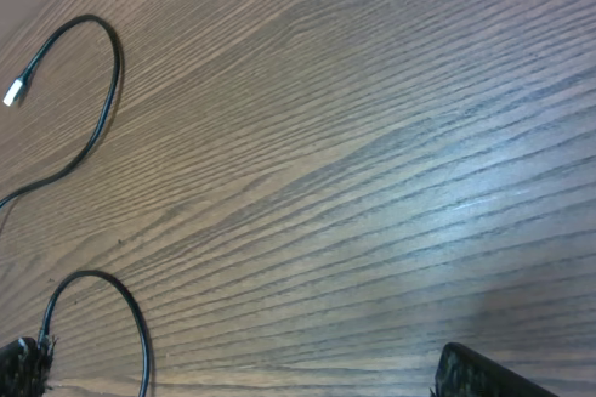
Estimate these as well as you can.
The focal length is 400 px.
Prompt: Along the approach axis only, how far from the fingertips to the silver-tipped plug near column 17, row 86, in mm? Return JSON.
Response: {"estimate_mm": 358}

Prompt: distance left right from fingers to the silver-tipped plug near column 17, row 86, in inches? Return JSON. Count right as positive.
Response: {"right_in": -9.7}

